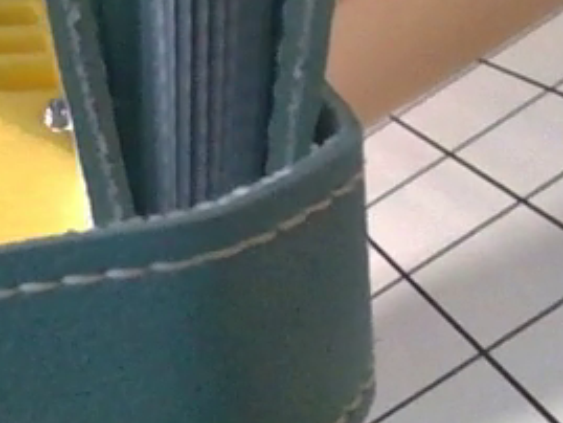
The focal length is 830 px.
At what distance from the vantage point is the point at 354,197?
0.064 m

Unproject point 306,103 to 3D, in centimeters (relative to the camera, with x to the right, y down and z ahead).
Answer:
(0.2, -0.8, 6.4)

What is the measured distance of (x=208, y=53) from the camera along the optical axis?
6.3 cm

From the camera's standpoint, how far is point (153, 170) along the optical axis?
66 mm

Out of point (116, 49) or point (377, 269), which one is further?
point (377, 269)

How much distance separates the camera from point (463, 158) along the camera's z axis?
690mm

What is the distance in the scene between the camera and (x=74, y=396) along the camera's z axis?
0.180 ft

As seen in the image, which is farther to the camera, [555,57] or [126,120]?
[555,57]

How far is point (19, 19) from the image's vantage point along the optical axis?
14.6cm

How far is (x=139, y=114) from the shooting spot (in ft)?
0.214

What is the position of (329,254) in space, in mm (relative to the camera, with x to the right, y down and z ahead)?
(3, 3, 61)

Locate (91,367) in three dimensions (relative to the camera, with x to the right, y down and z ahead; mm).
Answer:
(-13, 10, 54)

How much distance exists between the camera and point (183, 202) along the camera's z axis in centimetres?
6.7

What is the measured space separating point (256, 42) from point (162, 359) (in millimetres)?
25

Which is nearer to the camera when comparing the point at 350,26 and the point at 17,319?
the point at 17,319

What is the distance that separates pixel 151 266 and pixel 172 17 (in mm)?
20

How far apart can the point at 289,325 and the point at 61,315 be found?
0.016m

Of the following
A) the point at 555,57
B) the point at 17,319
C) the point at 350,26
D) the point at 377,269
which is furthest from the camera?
the point at 350,26

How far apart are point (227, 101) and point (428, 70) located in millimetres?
828

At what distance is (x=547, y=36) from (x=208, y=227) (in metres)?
0.785

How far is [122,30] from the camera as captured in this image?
6.3 cm

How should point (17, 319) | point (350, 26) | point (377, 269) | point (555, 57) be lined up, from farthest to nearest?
point (350, 26) → point (555, 57) → point (377, 269) → point (17, 319)

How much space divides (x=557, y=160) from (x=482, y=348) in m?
0.180
